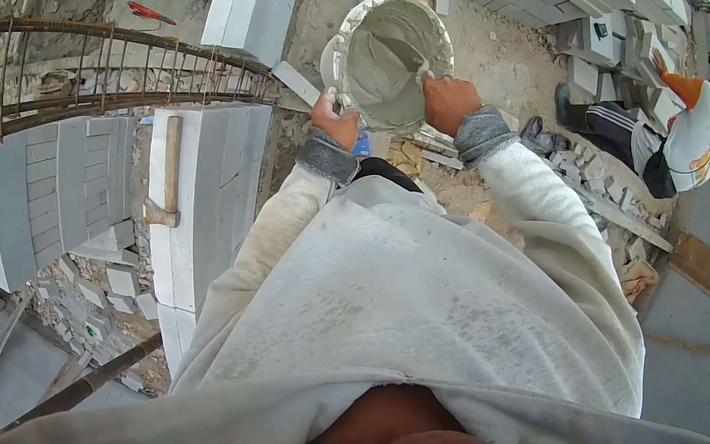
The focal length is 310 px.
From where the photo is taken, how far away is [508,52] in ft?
5.079

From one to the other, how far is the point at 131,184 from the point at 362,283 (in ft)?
6.206

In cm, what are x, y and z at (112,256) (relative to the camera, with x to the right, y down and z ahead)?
(-152.0, 21.5, 148.1)

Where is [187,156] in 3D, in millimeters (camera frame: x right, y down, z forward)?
(-420, -166, 682)

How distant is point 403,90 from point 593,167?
203.5 cm

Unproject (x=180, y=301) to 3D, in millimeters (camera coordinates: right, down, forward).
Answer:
(-547, 248, 832)

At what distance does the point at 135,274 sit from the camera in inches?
66.85

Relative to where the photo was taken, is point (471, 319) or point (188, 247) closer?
point (471, 319)

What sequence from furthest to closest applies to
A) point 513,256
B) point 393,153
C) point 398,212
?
point 393,153, point 398,212, point 513,256

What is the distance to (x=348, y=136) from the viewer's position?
41.9 centimetres

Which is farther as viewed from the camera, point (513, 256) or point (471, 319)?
point (513, 256)

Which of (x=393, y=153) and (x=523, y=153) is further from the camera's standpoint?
(x=393, y=153)

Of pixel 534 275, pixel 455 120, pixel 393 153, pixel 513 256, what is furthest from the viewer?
pixel 393 153

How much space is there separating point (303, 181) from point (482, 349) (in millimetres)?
310

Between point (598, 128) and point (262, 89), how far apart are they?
72.07 inches

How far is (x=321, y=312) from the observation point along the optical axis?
10.26 inches

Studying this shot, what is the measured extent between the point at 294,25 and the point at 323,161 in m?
1.237

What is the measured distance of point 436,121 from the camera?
416 millimetres

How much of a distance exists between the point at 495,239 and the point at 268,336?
0.911 ft

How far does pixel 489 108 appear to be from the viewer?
36.8 cm

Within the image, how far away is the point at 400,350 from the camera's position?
0.669 ft

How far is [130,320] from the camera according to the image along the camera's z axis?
6.618 feet

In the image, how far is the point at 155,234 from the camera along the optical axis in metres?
0.751
